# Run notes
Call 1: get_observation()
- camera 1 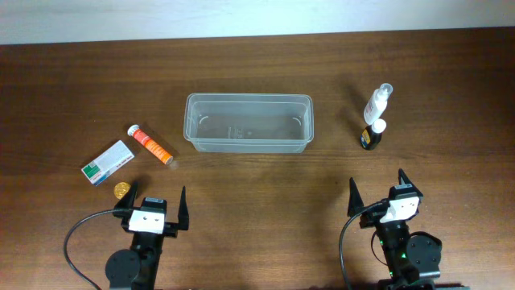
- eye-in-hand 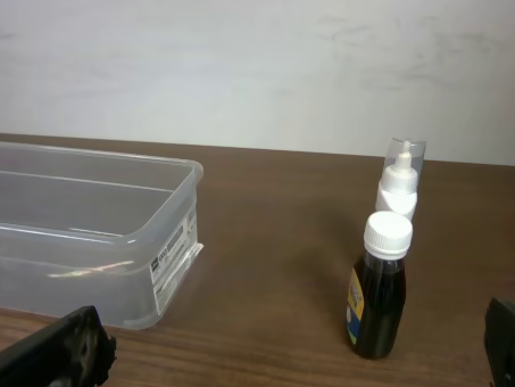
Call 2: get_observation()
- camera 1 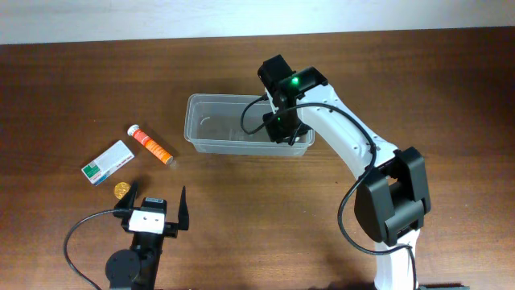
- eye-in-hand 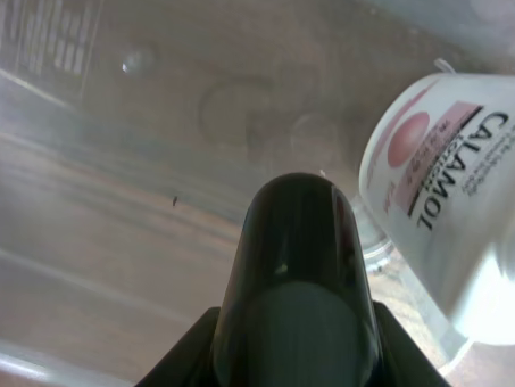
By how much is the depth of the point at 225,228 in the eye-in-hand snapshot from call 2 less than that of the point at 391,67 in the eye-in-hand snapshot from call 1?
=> 14.1 in
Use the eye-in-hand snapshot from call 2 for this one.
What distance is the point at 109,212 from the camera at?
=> 7.4 in
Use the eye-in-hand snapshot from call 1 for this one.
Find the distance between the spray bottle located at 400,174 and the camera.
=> 11.5 in
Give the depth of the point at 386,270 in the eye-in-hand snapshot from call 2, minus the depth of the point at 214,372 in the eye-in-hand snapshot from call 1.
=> -3.4 in
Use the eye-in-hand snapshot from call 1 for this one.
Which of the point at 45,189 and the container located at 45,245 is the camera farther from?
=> the point at 45,189
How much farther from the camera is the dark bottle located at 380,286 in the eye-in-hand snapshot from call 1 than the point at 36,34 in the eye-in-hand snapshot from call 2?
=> 3.1 in
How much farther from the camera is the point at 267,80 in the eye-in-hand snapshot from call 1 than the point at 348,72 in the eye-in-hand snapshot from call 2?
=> 16.9 in
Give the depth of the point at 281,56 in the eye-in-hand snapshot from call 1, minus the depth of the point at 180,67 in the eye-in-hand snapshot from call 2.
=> 15.8 in
